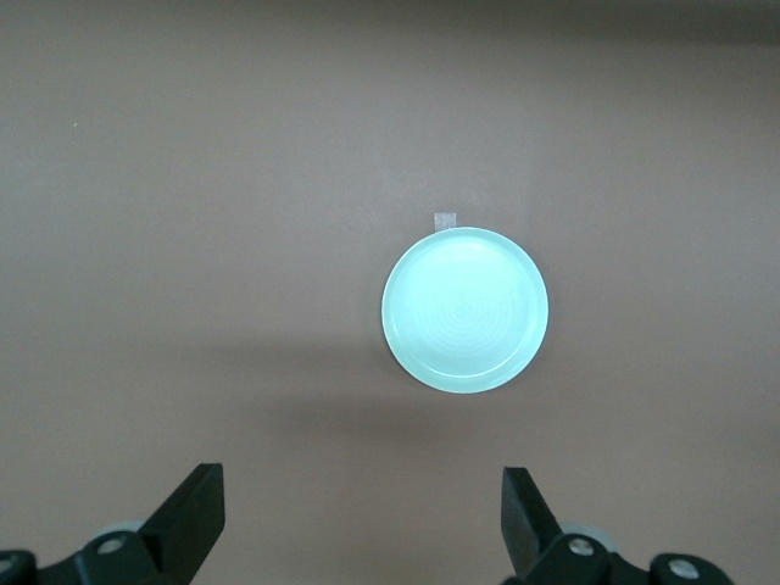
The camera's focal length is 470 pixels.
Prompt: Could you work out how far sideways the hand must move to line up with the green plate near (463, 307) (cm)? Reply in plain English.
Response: Estimate: 8.9cm to the right.

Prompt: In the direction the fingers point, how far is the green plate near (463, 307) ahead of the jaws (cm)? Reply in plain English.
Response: Around 37.5cm forward.

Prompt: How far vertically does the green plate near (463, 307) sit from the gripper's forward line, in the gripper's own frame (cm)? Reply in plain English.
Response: 1.8cm up relative to the gripper axis.

